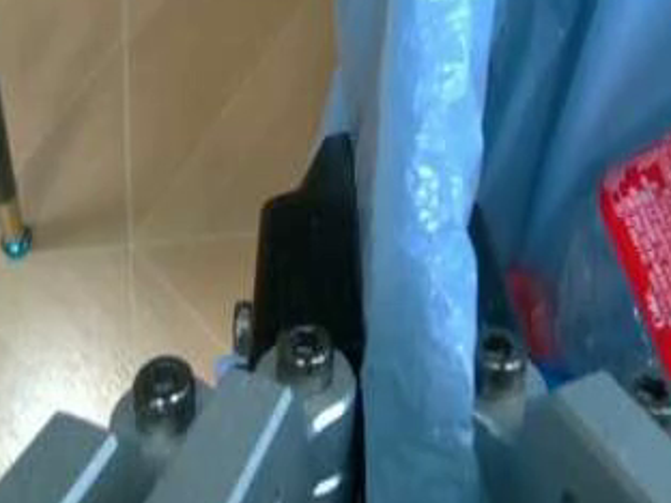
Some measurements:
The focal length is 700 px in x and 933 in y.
farther object (the spot at pixel <9, 407> | the spot at pixel <248, 41>): the spot at pixel <248, 41>
camera range gap the spot at pixel <91, 304> over the spot at pixel <594, 91>: 57 centimetres
sensor-to-spot at pixel <149, 218> distance: 79 centimetres
the spot at pixel <168, 142> z distance from camera: 81 centimetres
range to the spot at pixel <37, 209>: 77 centimetres
distance the spot at pixel <594, 91> to the spot at pixel <248, 41>: 71 centimetres
